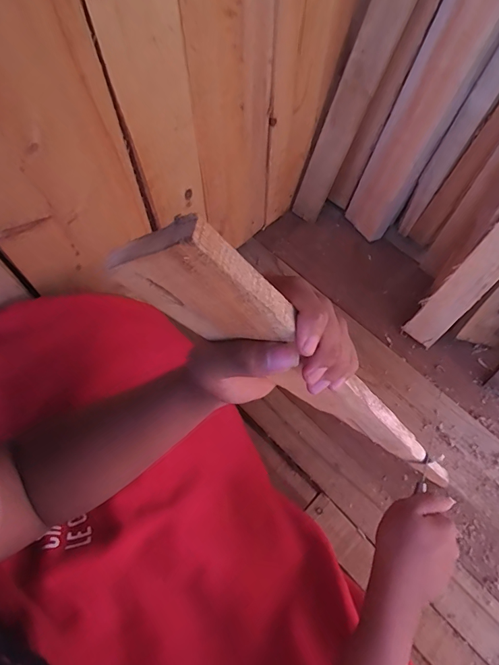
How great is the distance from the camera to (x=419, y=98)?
64.4 centimetres

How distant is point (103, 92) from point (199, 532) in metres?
0.478

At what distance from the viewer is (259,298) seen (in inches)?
7.67

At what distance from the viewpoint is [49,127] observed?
0.448 metres

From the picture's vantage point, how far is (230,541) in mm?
459

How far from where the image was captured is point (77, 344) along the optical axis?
17.66 inches

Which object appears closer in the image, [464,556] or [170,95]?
[170,95]

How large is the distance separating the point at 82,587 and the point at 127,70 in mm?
512

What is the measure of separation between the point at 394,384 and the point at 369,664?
41.8cm

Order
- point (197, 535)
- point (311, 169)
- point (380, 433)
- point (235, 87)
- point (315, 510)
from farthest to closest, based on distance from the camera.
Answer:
point (311, 169) > point (315, 510) > point (235, 87) > point (197, 535) > point (380, 433)

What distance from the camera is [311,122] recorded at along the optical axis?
2.297 ft

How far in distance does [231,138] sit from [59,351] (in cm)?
39.3

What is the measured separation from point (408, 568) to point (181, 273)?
1.251 ft

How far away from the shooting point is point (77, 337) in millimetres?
448

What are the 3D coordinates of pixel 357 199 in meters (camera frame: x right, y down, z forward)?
(0.220, -0.271, 0.812)

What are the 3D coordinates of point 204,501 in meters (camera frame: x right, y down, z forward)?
(-0.052, 0.197, 0.463)

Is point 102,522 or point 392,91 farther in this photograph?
point 392,91

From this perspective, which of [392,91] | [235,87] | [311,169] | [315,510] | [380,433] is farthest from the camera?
[311,169]

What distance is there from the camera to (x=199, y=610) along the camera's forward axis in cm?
40.4

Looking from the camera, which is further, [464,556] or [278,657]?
[464,556]

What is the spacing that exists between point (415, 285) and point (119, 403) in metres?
0.631

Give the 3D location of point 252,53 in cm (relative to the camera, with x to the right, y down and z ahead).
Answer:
(0.4, -36.6, 52.2)

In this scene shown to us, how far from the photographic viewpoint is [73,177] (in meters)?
0.447
